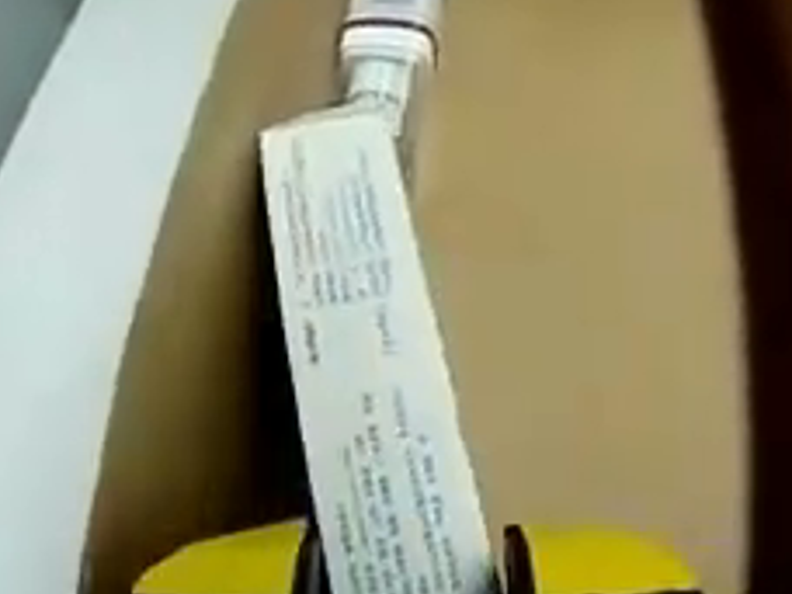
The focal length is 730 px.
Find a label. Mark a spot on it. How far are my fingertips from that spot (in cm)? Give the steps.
Where the fingertips would meet: at (473, 504), depth ≈ 12.8 cm
Label: at (376, 401), depth ≈ 12.3 cm
Forward = object depth - fingertip depth = 12.3 - 12.8 = -0.5 cm
Right of the fingertips ≈ -1.7 cm
Down from the fingertips ≈ -2.2 cm
Total distance = sqrt(forward^2 + right^2 + down^2) = sqrt((-0.5)^2 + (-1.7)^2 + (-2.2)^2) = 2.8 cm
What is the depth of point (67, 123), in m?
0.244
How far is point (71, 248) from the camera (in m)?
0.217
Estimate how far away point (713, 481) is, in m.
0.165
